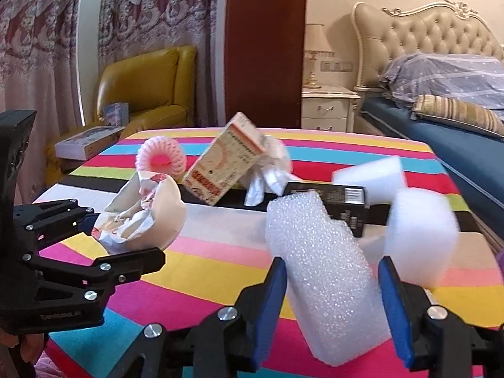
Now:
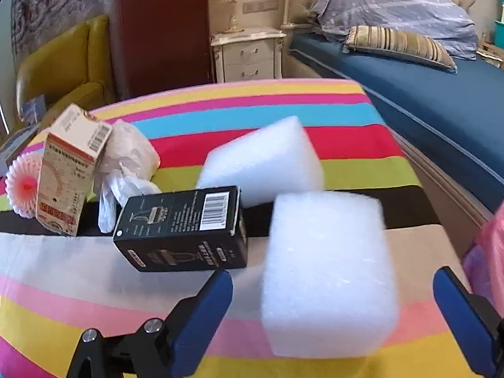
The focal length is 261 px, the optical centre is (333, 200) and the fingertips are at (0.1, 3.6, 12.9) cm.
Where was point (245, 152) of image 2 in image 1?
[365, 171]
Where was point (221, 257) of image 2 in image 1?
[351, 225]
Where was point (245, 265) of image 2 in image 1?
[361, 236]
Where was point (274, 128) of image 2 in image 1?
[384, 161]
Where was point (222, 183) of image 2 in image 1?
[354, 185]
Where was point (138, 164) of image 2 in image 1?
[286, 166]
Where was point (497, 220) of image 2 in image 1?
out of view
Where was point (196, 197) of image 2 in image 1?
[339, 188]
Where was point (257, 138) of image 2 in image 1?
[372, 165]
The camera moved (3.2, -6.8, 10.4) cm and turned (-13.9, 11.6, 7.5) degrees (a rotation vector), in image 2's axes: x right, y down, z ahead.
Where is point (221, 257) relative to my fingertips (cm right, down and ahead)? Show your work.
In image 1: (351, 225)
Lens distortion: large, but it mostly cancels out here
Without the rotation = (351, 225) rotated by (13.9, -11.6, -7.5) degrees = (297, 162)
Shift in y = 162 - 257 = -95 px
Pixels from centre = 162 - 200 = -38 px
Depth = (focal length * move down - pixels from centre * move ahead) / shift = (261 * (-6.8) - (-38) * 10.4) / (-95) = (-1774.8 - (-395.2)) / (-95) = -1379.6 / (-95) = 14.5 cm
Right of the camera ~ -6.8 cm
Down from the camera ~ 3.5 cm
Offset = (right, down, depth) - fingertips = (-6.8, 3.5, 14.5) - (0.1, 3.6, 12.9) = (-6.9, -0.1, 1.6) cm
Between the fingers? no
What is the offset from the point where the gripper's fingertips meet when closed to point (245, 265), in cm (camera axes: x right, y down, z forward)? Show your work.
In image 1: (361, 236)
Lens distortion: small
Without the rotation = (361, 236) rotated by (13.9, -11.6, -7.5) degrees = (308, 172)
Shift in y = 172 - 265 = -93 px
Pixels from centre = 172 - 200 = -28 px
Depth = (focal length * move down - pixels from centre * move ahead) / shift = (261 * (-6.8) - (-28) * 10.4) / (-93) = (-1774.8 - (-291.2)) / (-93) = -1483.6 / (-93) = 16.0 cm
Right of the camera ~ -5.7 cm
Down from the camera ~ 4.2 cm
Offset = (right, down, depth) - fingertips = (-5.7, 4.2, 16.0) - (0.1, 3.6, 12.9) = (-5.8, 0.6, 3.1) cm
Between the fingers? no
